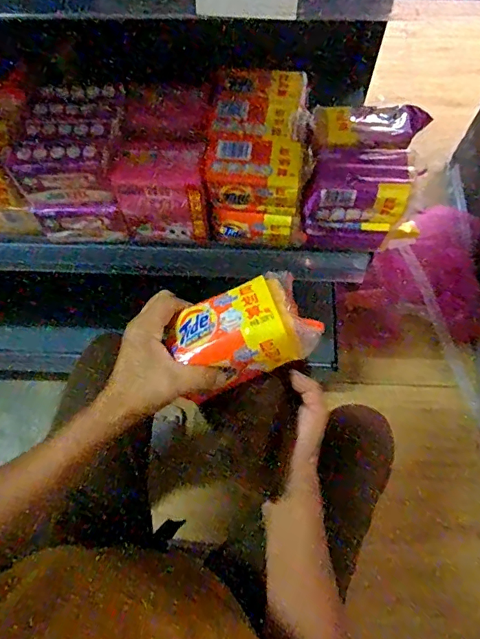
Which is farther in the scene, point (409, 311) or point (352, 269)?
point (409, 311)

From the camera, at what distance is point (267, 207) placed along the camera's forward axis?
55.1cm

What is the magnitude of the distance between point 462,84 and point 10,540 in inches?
59.74

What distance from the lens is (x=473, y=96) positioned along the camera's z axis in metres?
1.318

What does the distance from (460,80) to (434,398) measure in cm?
94.9

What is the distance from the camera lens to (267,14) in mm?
320

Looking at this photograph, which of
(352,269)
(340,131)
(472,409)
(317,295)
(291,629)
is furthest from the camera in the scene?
(472,409)

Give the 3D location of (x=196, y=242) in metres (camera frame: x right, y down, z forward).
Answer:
(-0.059, -0.104, 0.617)

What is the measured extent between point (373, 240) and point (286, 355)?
0.264 meters

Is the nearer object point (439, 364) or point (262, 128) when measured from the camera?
point (262, 128)

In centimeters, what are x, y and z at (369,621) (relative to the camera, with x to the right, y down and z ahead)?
(20.5, 47.7, 72.5)

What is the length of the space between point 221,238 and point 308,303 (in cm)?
29.8

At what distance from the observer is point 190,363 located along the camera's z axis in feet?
1.258

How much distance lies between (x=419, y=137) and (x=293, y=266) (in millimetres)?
960

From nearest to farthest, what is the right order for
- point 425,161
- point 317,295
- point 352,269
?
point 352,269, point 317,295, point 425,161

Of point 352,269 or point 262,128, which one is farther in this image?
point 352,269

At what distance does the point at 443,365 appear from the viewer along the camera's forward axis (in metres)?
0.966

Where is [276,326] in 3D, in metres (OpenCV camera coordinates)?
(0.030, 0.006, 0.377)

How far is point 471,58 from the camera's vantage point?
1.289 metres

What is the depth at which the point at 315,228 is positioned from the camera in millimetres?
580

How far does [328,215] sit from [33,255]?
1.391 feet

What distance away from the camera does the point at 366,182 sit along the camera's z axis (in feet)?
1.706

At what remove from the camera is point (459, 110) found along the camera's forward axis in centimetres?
133.0
